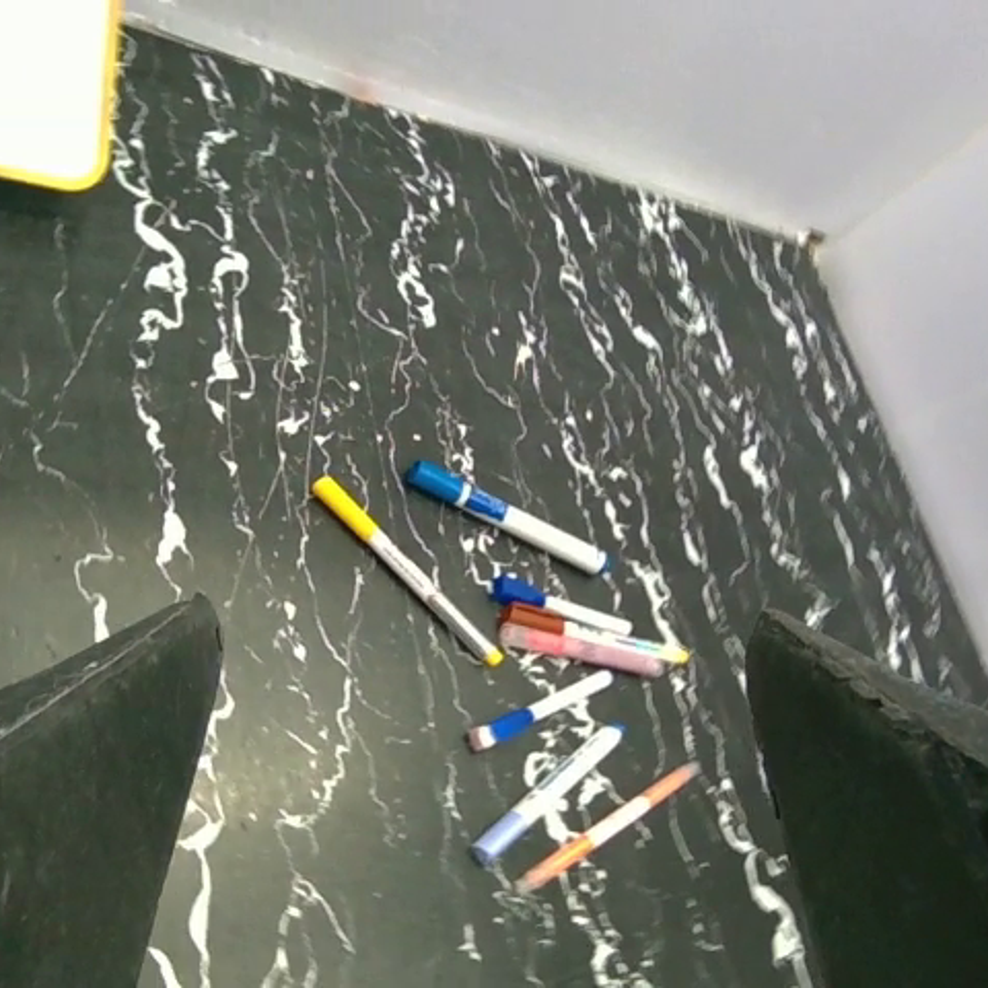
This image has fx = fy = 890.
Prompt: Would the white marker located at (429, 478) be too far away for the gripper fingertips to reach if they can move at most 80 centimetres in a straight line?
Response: No.

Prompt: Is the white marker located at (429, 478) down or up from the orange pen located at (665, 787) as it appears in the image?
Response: up

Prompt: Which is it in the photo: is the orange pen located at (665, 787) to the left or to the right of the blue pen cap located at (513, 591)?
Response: right

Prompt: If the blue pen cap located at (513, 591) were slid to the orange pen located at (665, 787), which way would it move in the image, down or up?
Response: down

